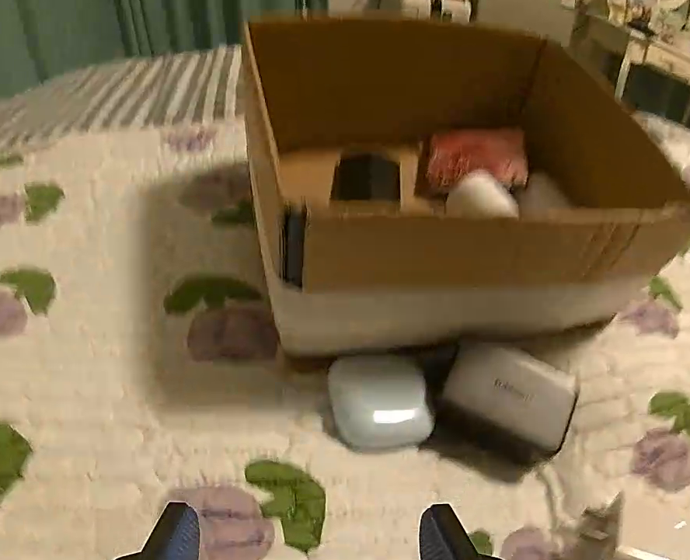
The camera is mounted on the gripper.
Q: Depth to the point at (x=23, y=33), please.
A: 42.1 inches
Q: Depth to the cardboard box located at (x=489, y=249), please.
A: 7.0 inches
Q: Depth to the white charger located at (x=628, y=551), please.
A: 5.9 inches
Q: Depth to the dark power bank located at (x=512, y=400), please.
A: 7.9 inches
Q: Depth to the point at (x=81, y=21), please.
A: 56.2 inches
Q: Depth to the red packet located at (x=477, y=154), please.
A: 12.5 inches
